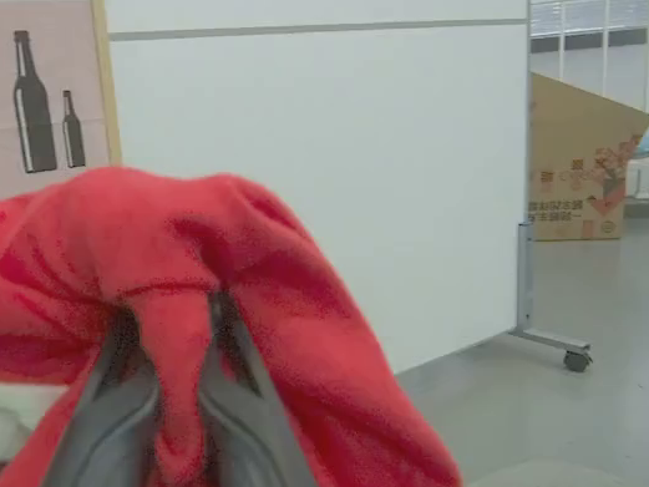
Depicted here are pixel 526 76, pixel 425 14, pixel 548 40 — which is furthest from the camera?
pixel 548 40

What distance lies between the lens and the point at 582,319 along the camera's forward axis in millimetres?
2100

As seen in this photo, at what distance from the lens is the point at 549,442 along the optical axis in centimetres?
143.8

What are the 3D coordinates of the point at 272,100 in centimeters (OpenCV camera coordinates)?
(-9.7, -26.5, 113.6)

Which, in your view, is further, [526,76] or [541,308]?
[541,308]

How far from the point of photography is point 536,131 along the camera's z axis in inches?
110.30

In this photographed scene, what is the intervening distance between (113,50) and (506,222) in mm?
1093

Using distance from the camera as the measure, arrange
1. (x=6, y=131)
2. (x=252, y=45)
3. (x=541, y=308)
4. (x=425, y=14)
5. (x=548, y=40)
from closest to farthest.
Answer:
(x=6, y=131) → (x=252, y=45) → (x=425, y=14) → (x=541, y=308) → (x=548, y=40)

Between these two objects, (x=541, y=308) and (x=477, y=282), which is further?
(x=541, y=308)

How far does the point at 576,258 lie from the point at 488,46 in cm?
143.2

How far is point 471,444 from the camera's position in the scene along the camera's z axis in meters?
1.434

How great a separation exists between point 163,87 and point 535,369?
4.148ft

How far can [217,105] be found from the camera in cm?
106.0

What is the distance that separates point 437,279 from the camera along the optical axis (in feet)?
5.025

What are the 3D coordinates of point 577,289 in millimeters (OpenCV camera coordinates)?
(830, 158, 2347)

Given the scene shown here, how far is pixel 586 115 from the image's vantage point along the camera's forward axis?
276.9 centimetres

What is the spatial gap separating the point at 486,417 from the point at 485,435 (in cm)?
7.8

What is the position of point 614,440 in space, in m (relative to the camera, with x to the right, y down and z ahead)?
(0.595, 0.417, 1.456)

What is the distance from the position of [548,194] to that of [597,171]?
0.633ft

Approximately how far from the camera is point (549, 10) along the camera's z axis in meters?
3.231

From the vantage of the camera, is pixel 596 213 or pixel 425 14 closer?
pixel 425 14

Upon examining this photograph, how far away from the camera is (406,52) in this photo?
134.4 centimetres

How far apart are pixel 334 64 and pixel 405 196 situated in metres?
0.342
